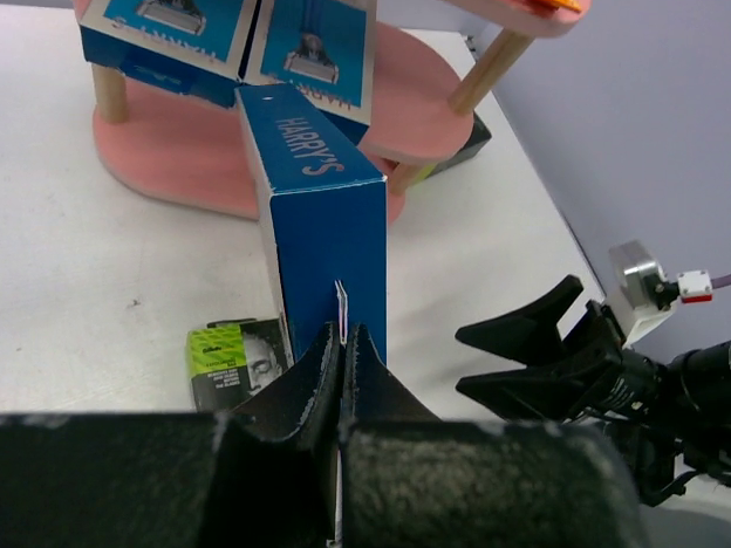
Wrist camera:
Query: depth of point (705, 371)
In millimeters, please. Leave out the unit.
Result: 336
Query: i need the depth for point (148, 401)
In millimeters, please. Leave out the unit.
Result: 453
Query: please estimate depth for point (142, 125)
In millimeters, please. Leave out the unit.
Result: 533
